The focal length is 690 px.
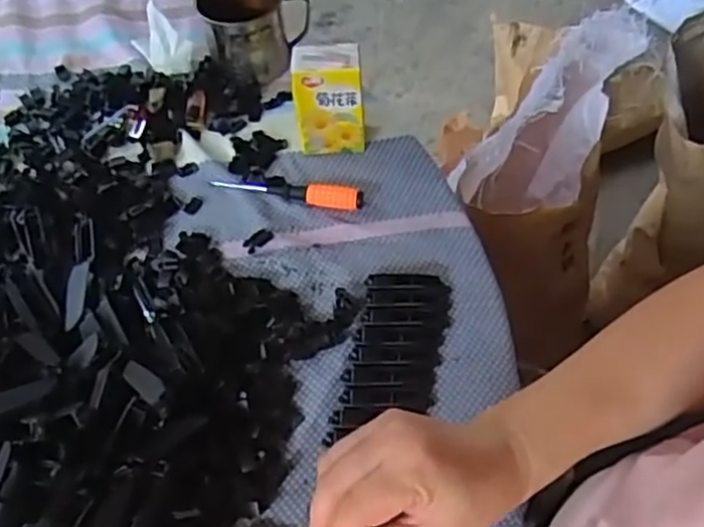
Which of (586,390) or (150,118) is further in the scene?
(150,118)

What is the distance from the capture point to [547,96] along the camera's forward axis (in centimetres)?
103.0

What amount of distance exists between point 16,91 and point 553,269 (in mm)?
758

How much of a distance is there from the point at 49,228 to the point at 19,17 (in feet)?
1.205

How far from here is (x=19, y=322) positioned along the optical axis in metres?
0.598

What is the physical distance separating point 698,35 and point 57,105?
3.307 feet

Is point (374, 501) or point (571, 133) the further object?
point (571, 133)

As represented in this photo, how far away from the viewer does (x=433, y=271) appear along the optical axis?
0.653 meters

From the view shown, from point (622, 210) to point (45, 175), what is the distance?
1428 mm

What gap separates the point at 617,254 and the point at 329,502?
1.288 meters

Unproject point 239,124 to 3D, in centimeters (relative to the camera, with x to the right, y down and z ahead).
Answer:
(-12.3, -15.2, 76.2)

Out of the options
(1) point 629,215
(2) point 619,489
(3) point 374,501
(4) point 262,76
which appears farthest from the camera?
(1) point 629,215

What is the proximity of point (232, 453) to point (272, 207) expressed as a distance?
25.2 centimetres

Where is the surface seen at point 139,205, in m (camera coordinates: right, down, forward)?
(-0.212, -0.058, 0.694)

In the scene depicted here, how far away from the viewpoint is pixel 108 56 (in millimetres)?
836

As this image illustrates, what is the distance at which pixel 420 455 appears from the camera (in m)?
0.328

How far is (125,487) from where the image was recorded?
1.558 feet

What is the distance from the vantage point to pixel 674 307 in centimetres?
40.6

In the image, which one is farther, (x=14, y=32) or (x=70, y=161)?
(x=14, y=32)

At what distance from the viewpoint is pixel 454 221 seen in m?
0.684

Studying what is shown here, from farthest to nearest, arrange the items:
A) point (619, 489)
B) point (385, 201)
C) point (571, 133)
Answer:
point (571, 133), point (385, 201), point (619, 489)

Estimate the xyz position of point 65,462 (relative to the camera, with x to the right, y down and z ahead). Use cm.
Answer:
(-19.8, 13.8, 48.1)

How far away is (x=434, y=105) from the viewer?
197.2 centimetres
